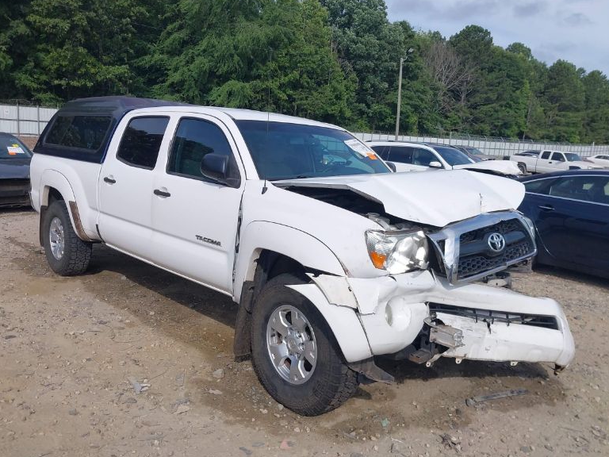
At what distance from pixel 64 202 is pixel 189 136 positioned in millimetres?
2284

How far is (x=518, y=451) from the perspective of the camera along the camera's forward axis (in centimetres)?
343

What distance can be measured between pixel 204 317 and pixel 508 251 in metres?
2.92

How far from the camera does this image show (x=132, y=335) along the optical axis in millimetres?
5002

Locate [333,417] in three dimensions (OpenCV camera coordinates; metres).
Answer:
(0.19, 1.24, 3.72)

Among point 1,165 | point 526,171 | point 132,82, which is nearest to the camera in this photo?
point 1,165

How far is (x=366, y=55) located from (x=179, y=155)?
5083 cm

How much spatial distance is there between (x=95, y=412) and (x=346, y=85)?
48914 mm

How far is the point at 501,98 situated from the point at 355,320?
7478 centimetres

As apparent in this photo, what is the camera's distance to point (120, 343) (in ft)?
15.8

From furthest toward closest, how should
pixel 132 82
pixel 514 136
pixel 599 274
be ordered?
pixel 514 136 → pixel 132 82 → pixel 599 274

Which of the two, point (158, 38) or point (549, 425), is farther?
point (158, 38)

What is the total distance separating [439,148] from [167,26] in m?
31.5

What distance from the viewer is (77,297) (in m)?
5.95

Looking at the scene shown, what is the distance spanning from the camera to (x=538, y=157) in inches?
1339

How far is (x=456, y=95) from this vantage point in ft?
226

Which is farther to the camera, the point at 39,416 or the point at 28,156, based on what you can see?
the point at 28,156

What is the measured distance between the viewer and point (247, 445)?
3.39m

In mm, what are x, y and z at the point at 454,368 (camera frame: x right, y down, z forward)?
(1206, 1123, 4548)

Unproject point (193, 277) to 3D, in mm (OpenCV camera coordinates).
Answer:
(-920, 406, 4725)

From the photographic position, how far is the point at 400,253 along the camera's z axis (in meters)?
3.48

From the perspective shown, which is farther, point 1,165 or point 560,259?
point 1,165

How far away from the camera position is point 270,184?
161 inches
